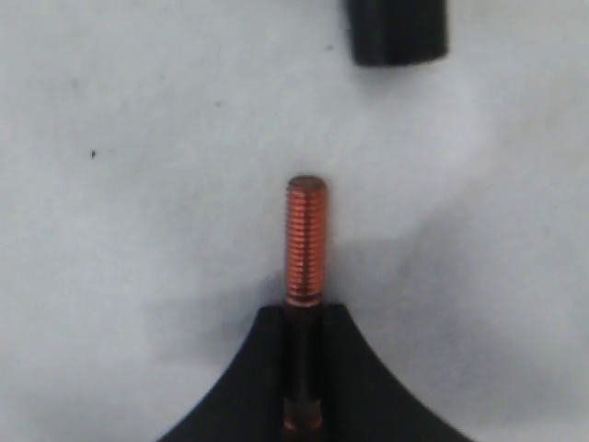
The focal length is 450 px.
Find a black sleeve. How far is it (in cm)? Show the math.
Pixel: (397, 32)
Opposite edges: (349, 33), (447, 33)
Size in pixels = 447 - 349 = 98 px
Actual size ~ 1.8 cm
Depth = focal length * actual size / size in pixels = 450 * 1.8 / 98 = 8.3 cm
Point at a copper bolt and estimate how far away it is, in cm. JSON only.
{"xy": [306, 241], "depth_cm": 10.1}
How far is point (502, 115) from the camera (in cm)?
10.1
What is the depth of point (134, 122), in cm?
10.3
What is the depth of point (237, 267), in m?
0.12
